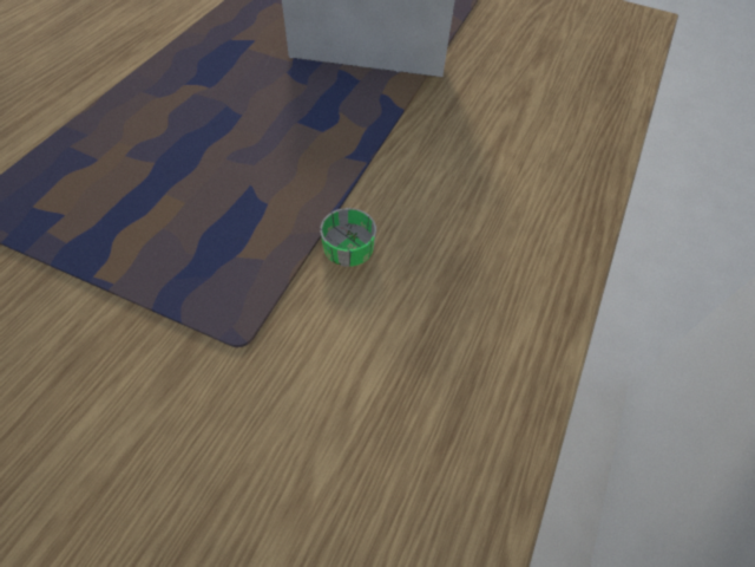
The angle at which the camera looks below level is 56 degrees.
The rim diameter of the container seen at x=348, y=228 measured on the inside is 3 centimeters.
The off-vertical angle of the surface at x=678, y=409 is 0 degrees.
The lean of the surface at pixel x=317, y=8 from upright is 0 degrees.
